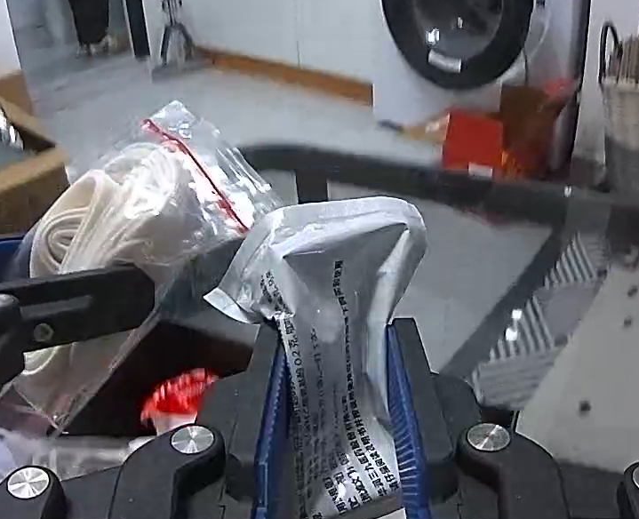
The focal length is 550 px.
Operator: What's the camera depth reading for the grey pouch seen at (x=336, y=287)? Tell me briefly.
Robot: 11.6 cm from the camera.
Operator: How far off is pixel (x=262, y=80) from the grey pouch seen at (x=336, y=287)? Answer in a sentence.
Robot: I'd say 203.0 cm.
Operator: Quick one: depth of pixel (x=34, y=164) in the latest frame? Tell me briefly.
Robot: Depth: 108.4 cm.
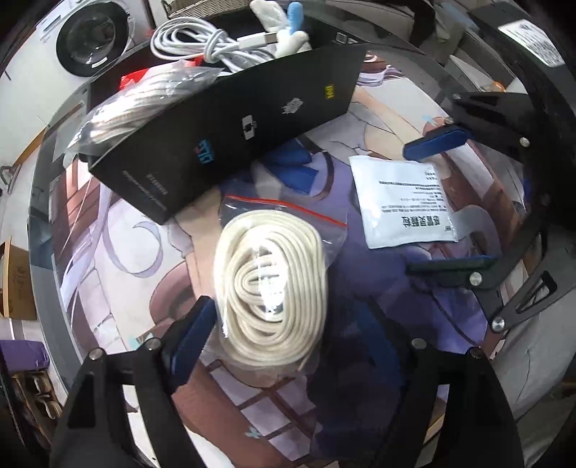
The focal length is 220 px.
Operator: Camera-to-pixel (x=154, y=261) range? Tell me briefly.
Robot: About 12.5 cm from the camera.
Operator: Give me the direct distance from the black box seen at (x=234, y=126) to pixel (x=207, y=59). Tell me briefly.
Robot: Somewhere around 6.2 cm.
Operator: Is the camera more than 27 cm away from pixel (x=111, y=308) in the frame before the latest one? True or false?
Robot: False
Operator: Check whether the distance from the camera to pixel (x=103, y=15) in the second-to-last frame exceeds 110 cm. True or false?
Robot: True
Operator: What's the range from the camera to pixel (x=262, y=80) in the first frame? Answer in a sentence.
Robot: I'd say 201.4 cm.
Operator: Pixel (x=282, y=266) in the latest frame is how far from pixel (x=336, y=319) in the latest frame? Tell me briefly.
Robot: Looks like 4.7 cm.
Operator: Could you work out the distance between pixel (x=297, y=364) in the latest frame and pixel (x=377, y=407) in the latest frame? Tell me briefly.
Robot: Roughly 6.5 cm.
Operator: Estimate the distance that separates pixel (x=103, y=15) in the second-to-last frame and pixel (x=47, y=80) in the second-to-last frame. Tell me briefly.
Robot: Best guess: 46.9 cm.
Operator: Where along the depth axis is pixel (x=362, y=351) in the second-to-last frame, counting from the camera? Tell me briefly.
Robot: Looks like 11.6 cm.
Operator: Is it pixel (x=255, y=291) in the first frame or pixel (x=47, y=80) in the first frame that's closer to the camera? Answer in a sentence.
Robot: Pixel (x=255, y=291) in the first frame is closest.
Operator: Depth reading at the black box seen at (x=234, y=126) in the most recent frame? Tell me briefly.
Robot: 10.5 cm.
